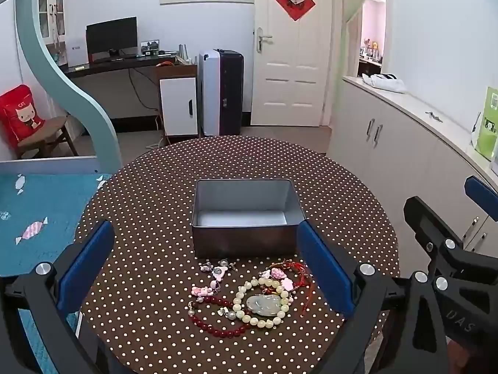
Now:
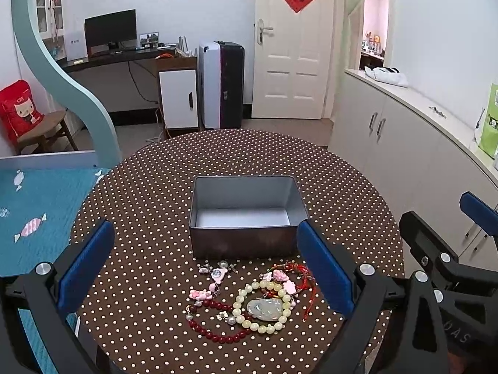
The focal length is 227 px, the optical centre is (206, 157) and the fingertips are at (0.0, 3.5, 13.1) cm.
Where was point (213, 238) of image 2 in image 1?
[214, 237]
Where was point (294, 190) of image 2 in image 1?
[291, 193]
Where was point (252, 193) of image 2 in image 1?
[252, 195]
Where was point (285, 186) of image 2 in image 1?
[283, 189]
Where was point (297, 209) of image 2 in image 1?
[295, 211]
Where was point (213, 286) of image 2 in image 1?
[214, 283]
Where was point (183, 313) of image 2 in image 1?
[185, 309]
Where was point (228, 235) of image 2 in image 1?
[229, 234]
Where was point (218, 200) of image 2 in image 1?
[219, 202]
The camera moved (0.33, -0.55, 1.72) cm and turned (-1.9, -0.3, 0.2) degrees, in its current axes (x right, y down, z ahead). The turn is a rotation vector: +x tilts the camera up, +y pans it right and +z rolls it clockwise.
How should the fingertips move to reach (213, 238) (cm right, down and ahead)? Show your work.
Match in image 1: (214, 237)
Lens distortion: small
Corrected for the turn = (214, 237) rotated by (1.9, 0.3, -0.2) degrees = (215, 229)
Disparity in y = 229 - 238 = -9 px, too small to triangulate
Depth ~ 25.1 cm
Right of the camera ~ 0.8 cm
Down from the camera ~ 9.3 cm
From the fingertips = (right, down, depth) - fingertips = (0.8, 9.3, 25.1) - (0.0, 3.5, 13.1) = (0.8, 5.8, 12.0) cm
Would the fingertips close on that exact spot? no
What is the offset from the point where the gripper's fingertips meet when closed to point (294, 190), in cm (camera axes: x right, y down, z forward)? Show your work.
Match in image 1: (291, 193)
Lens distortion: small
Corrected for the turn = (291, 193) rotated by (1.9, 0.3, -0.2) degrees = (292, 185)
Disparity in y = 185 - 190 = -5 px, too small to triangulate
Depth ~ 30.3 cm
Right of the camera ~ 12.5 cm
Down from the camera ~ 4.7 cm
From the fingertips = (right, down, depth) - fingertips = (12.5, 4.7, 30.3) - (0.0, 3.5, 13.1) = (12.5, 1.2, 17.2) cm
Would the fingertips close on that exact spot? no
